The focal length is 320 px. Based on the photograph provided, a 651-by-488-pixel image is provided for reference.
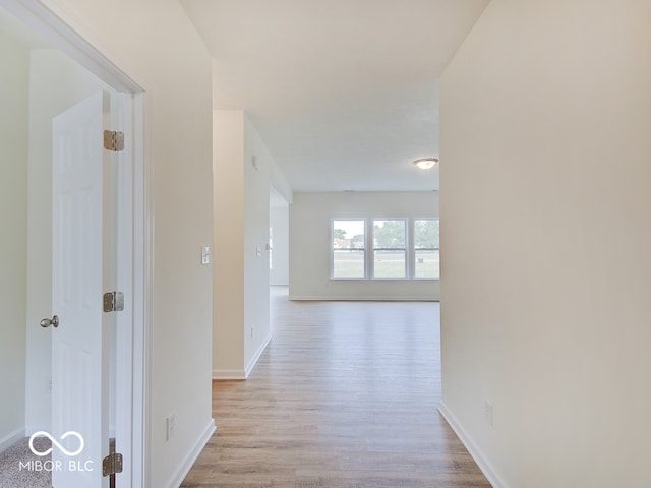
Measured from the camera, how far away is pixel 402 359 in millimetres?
3834

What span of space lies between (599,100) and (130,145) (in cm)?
181

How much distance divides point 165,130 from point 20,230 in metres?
1.35

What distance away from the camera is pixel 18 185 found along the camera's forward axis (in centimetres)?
211

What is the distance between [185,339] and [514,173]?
78.2 inches

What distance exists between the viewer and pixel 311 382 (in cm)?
314

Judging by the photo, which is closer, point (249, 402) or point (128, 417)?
point (128, 417)

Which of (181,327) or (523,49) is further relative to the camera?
(181,327)

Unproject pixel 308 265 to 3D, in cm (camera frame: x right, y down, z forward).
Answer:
(-43, 56, 829)

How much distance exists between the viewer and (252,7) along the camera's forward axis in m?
1.85

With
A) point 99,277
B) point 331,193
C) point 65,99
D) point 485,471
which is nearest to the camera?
point 99,277

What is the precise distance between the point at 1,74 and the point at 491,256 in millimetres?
3189

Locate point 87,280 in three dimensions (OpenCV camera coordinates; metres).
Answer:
(-1.06, 0.16, 1.45)

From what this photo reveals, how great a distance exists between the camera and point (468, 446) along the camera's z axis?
6.78ft

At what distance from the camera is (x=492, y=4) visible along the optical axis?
177cm

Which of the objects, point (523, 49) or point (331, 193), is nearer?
point (523, 49)

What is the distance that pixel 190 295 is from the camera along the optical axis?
1.96m

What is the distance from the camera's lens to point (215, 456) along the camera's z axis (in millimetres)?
2014

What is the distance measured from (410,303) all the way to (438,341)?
3.19 metres

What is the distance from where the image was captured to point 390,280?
8.15 meters

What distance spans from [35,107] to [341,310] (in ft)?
18.6

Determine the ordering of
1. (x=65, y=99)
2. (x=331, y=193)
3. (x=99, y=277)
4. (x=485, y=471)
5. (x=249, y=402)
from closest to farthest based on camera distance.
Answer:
(x=99, y=277)
(x=485, y=471)
(x=65, y=99)
(x=249, y=402)
(x=331, y=193)

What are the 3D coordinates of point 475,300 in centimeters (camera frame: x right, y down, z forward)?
(92, 35, 199)
